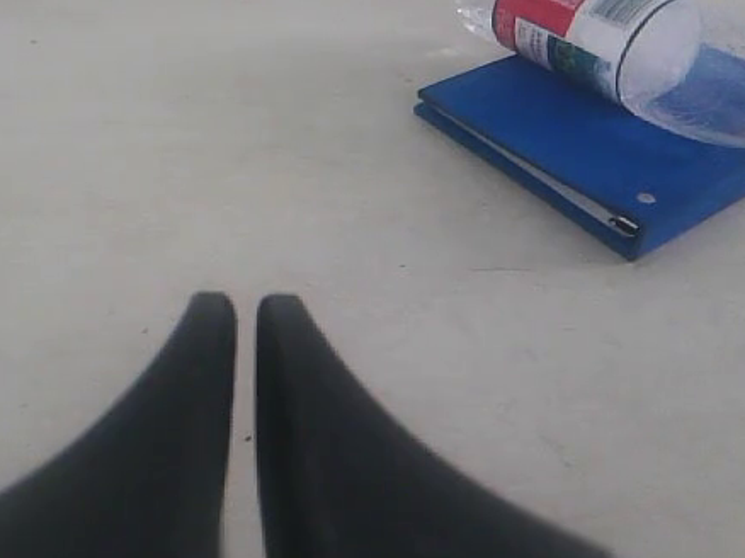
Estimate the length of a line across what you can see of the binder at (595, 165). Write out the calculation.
Physical size ≈ 15.4 cm
Opposite edges: (417, 103), (721, 210)
Size in pixels = √((721 - 417)² + (210 - 103)²) = 322 px
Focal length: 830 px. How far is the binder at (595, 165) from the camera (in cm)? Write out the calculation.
Depth = focal length × physical size / size in pixels = 830 × 15.4 / 322 = 39.7 cm
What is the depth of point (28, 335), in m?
0.329
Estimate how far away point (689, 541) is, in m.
0.268
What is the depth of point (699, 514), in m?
0.276
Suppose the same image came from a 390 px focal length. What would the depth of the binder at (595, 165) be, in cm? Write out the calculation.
Depth = focal length × physical size / size in pixels = 390 × 15.4 / 322 = 18.7 cm
